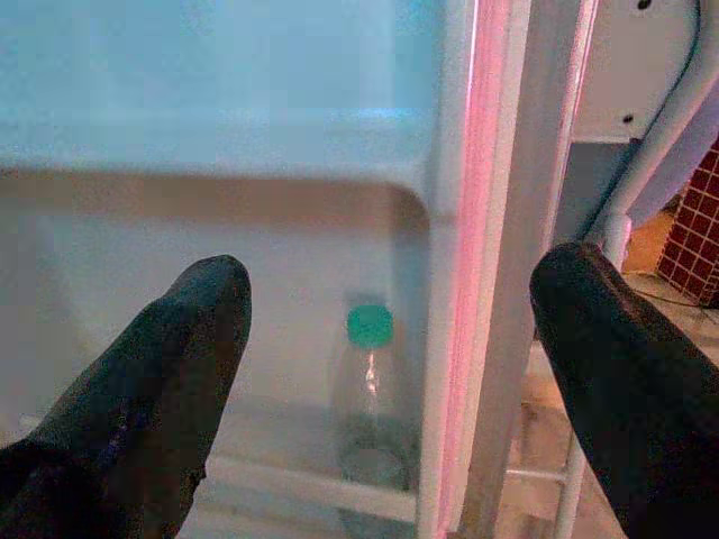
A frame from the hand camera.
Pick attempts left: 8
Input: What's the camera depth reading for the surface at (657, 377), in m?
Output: 0.064 m
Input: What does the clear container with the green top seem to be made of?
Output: It seems to be made of clear plastic.
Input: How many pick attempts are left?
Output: There are 8 pick attempts left.
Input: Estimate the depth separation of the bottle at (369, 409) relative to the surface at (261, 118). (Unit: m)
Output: 0.091 m
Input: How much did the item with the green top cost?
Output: Can't tell from the photo.
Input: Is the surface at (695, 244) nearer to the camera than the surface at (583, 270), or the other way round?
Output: The surface at (583, 270)
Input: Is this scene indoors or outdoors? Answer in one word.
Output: Indoors
